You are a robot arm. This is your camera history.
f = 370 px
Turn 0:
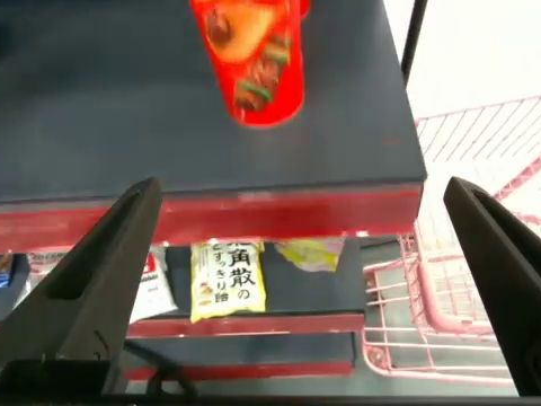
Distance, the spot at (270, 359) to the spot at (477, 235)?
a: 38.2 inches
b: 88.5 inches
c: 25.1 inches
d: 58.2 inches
a

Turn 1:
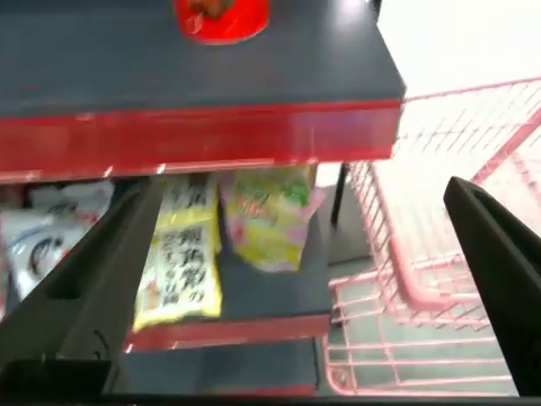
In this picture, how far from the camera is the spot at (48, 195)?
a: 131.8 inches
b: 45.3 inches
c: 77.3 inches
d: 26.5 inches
d

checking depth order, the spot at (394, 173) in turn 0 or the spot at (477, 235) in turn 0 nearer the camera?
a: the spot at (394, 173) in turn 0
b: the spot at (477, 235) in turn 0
b

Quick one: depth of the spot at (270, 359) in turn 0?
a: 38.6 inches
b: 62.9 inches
a

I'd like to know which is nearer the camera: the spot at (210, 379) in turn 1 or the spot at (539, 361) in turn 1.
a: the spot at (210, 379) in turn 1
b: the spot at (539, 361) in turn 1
b

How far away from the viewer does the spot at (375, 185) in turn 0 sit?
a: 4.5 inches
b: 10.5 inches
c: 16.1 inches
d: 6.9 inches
b

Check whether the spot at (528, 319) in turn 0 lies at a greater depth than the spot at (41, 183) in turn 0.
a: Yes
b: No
b

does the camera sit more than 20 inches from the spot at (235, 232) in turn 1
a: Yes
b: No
a

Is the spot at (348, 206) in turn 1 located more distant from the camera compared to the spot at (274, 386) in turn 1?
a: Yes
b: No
a

